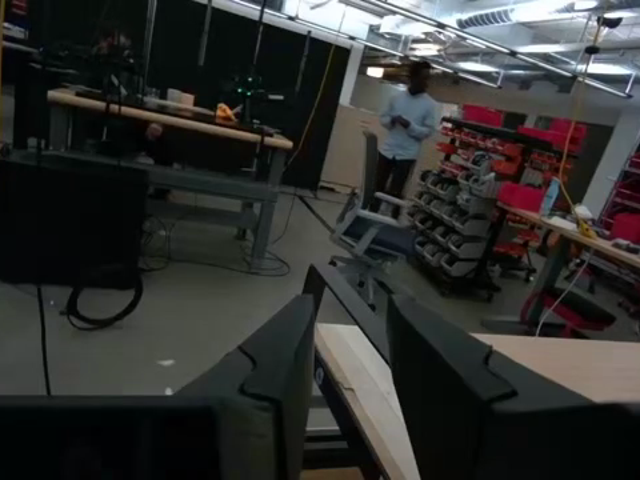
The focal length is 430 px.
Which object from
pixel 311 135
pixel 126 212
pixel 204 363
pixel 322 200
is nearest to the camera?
pixel 204 363

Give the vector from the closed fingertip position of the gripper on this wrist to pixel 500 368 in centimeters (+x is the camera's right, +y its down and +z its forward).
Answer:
(1.9, 0.0, -4.2)

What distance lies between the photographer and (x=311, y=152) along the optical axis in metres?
4.288

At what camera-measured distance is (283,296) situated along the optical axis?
8.467ft

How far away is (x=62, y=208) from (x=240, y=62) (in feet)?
6.979

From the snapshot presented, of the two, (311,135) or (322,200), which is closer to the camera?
(311,135)

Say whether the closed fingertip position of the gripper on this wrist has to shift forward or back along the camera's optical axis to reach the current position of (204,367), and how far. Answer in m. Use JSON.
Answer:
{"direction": "forward", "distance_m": 1.710}

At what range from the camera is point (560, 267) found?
272.3 cm

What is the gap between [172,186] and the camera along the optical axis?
2.401m

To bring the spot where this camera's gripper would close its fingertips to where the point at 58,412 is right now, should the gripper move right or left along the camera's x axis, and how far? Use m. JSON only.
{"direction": "left", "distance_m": 0.031}

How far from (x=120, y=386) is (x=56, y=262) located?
84.4cm

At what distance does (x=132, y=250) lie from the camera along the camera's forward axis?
2.192 m

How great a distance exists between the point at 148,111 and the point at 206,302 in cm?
107.4

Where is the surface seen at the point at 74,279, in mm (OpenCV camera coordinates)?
(-1230, 196, 2135)

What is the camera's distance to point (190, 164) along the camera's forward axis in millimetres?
2527

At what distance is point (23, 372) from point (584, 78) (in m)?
5.075

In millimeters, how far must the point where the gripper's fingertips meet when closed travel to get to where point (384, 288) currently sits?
2684

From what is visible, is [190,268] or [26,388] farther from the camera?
[190,268]

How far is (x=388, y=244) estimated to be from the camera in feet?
8.239

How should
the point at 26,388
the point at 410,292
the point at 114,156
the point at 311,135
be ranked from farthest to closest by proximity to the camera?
the point at 311,135
the point at 410,292
the point at 114,156
the point at 26,388

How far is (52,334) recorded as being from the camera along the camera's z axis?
5.888 ft

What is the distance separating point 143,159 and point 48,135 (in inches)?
22.15

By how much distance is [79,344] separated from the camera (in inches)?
69.68

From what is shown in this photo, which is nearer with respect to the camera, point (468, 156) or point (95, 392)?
point (95, 392)

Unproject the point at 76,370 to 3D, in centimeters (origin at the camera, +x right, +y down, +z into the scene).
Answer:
(-93.1, 49.7, 162.7)

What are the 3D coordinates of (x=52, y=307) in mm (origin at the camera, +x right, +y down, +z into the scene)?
(-1232, 310, 1963)

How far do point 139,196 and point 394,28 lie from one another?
3.688 metres
